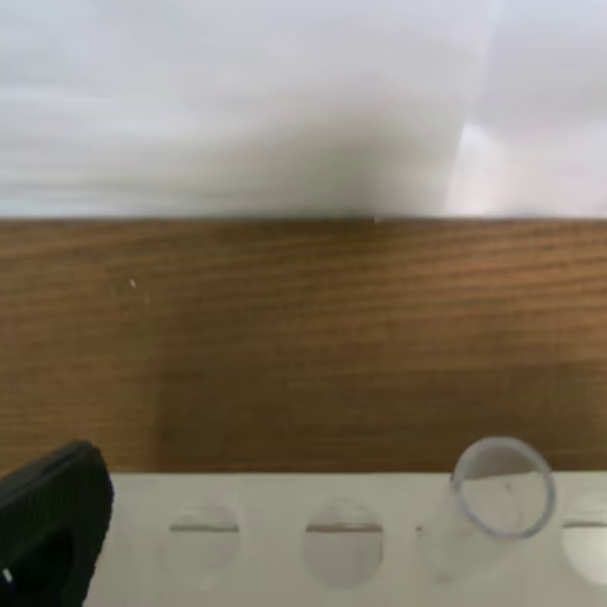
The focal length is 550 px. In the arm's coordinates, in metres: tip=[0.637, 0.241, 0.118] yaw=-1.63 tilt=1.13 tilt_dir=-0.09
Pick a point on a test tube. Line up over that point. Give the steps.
Test tube: at (459, 540)
Where the gripper would land: (376, 505)
Gap right in the picture ≈ 0.019 m
Gap up in the picture ≈ -0.007 m
Picture right, in the arm's axes = (cos(yaw), sin(yaw)) = (cos(-1.63), sin(-1.63)) = (-0.059, -0.998)
Picture up, in the arm's axes = (-sin(yaw), cos(yaw)) = (0.998, -0.059)
Move = gap right * picture right + gap up * picture up = 0.019 * (-0.059, -0.998) + (-0.007) * (0.998, -0.059) = (-0.008, -0.019) m
New position = tip + move = (0.637, 0.241) + (-0.008, -0.019) = (0.629, 0.222) m
Length of the move = sqrt((-0.008)^2 + (-0.019)^2) = 0.021 m
Lined up already (within 0.02 m)? 0.021 >= 0.02, so no
